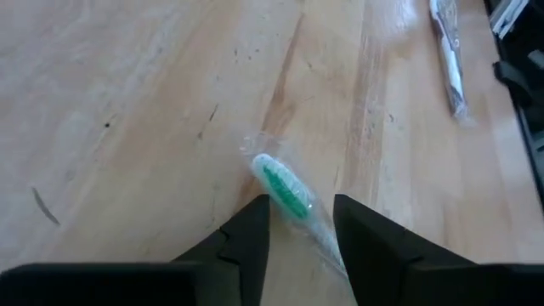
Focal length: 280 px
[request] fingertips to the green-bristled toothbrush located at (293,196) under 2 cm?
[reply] Yes
